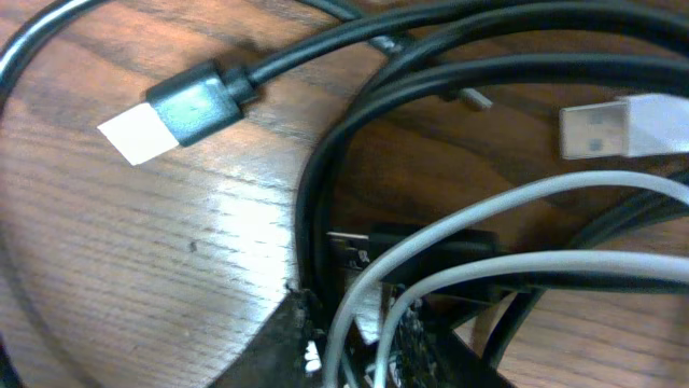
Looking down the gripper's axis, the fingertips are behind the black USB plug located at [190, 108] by 1.5 centimetres.
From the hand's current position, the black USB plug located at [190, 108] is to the left.
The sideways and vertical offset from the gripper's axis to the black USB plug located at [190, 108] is 3.7 centimetres to the left and 5.4 centimetres up.
